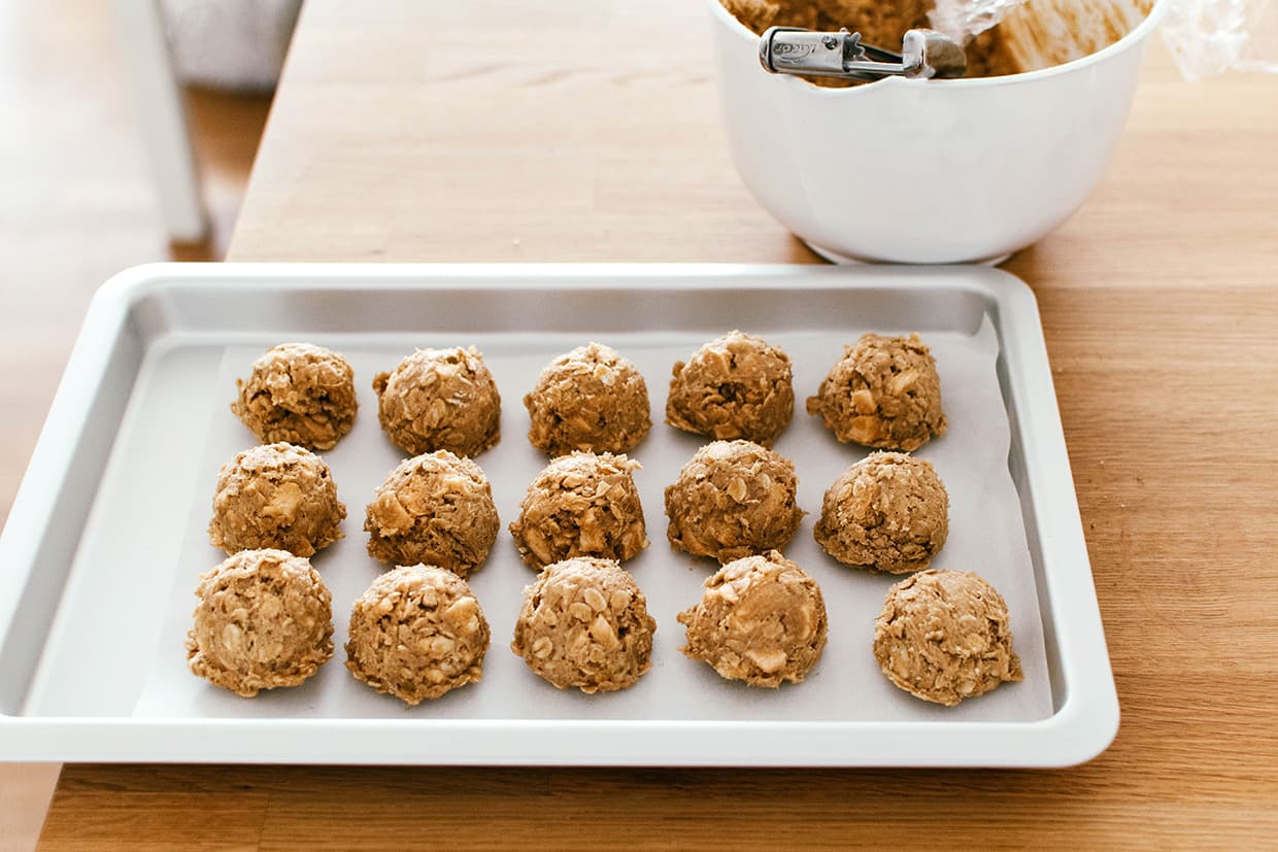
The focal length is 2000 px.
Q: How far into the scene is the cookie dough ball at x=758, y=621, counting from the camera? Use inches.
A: about 28.8 in
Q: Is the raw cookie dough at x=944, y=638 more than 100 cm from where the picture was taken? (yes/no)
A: no
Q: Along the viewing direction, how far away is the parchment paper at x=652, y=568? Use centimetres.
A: about 79.1 cm
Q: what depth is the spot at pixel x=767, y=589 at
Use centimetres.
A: about 73.9 cm
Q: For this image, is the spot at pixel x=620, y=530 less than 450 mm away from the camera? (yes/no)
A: no
